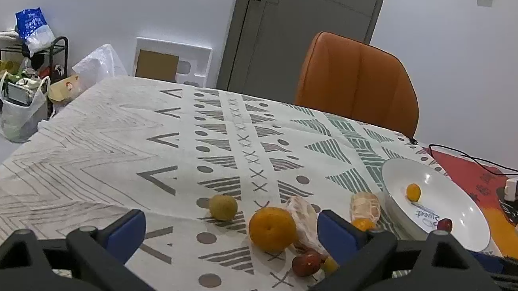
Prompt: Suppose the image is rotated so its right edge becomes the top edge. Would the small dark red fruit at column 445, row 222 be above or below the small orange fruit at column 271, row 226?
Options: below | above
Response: above

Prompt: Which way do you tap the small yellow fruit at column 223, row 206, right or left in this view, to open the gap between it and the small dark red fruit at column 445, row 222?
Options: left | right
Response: left

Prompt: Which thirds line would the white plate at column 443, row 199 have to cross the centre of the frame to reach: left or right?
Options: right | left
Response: left

